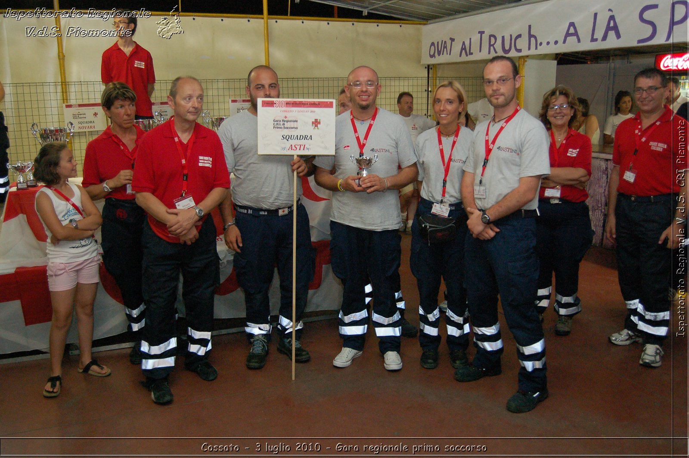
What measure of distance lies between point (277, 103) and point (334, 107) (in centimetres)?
36

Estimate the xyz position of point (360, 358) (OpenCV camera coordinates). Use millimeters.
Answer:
(116, 930, 3779)

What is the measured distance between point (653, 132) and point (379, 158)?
6.12 feet

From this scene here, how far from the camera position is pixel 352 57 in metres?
7.77

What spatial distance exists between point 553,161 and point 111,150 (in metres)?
3.09

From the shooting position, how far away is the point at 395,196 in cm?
355

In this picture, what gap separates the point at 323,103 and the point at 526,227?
56.4 inches

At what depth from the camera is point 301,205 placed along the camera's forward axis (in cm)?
381

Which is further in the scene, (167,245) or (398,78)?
(398,78)

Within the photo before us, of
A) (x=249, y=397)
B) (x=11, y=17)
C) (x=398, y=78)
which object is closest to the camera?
(x=249, y=397)

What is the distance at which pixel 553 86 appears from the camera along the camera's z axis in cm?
698

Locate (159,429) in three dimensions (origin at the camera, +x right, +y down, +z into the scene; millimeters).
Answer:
(-1026, 1112, 2920)

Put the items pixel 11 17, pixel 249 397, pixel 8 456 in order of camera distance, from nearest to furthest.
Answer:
pixel 8 456 < pixel 249 397 < pixel 11 17

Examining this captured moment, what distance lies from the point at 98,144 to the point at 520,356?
9.81 feet

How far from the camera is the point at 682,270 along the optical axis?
391cm

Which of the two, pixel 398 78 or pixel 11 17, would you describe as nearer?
pixel 11 17

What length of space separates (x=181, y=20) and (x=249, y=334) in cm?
486

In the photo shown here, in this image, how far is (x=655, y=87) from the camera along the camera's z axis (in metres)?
3.46

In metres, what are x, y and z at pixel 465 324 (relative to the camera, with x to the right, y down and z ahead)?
(0.83, 0.66, 3.62)

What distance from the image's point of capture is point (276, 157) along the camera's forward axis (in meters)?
3.56

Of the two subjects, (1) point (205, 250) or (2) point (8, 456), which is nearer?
(2) point (8, 456)

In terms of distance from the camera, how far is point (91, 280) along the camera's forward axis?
3.40 metres

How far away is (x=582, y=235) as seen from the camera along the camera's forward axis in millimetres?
3910
